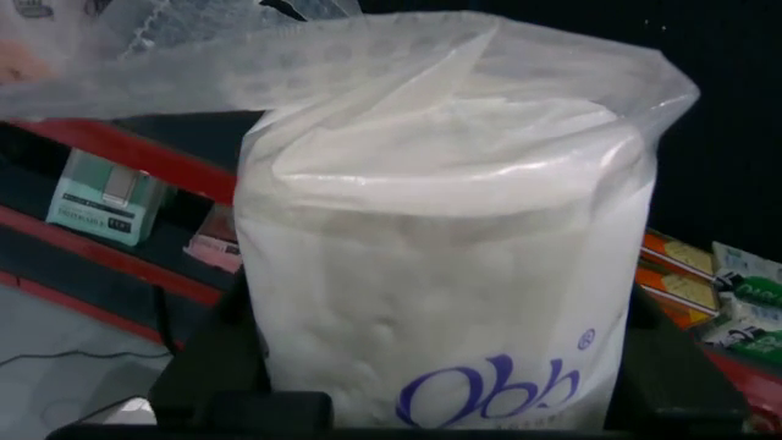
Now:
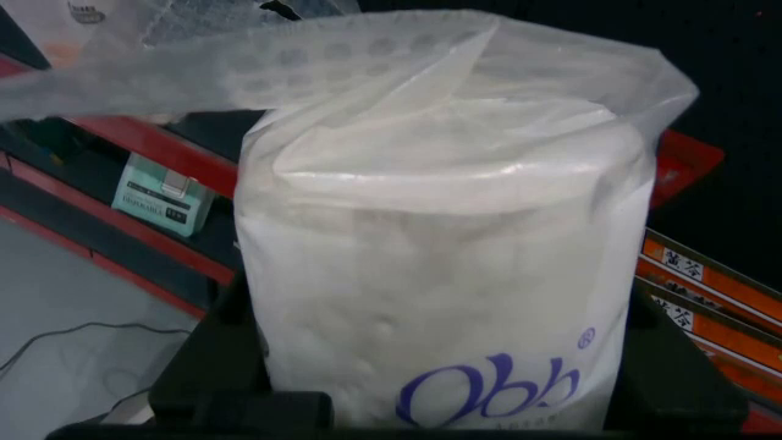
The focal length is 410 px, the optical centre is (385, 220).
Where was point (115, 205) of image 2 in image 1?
[50, 219]
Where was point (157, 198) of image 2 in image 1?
[97, 209]
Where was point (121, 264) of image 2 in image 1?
[55, 288]
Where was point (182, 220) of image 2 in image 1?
[127, 230]
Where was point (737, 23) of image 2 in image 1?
[609, 19]
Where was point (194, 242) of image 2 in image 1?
[142, 252]
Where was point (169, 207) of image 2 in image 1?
[111, 217]
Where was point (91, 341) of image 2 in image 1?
[22, 375]
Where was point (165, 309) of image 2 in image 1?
[109, 332]
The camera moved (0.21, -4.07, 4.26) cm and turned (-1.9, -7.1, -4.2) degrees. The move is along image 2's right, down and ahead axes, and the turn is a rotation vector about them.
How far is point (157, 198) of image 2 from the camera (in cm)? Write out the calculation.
In image 1: (97, 209)
Lens distortion: small
With the camera's turn undone = (97, 209) rotated by (1.9, 7.1, 4.2) degrees = (168, 179)
Disparity in y = 179 - 198 = -19 px
Pixels from centre = 179 - 220 = -41 px
Depth = (focal length × move down - pixels from centre × move ahead) / disparity = (410 × (-4.07) - (-41) × 4.26) / (-19) = (-1668.7 - (-174.66)) / (-19) = -1494.04 / (-19) = 78.6 cm
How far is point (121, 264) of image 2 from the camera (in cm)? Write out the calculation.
In image 1: (55, 288)
Lens distortion: small
With the camera's turn undone = (55, 288) rotated by (1.9, 7.1, 4.2) degrees = (129, 249)
Disparity in y = 249 - 264 = -15 px
Pixels from centre = 249 - 220 = 29 px
Depth = (focal length × move down - pixels from centre × move ahead) / disparity = (410 × (-4.07) - 29 × 4.26) / (-15) = (-1668.7 - 123.54) / (-15) = -1792.24 / (-15) = 119.5 cm
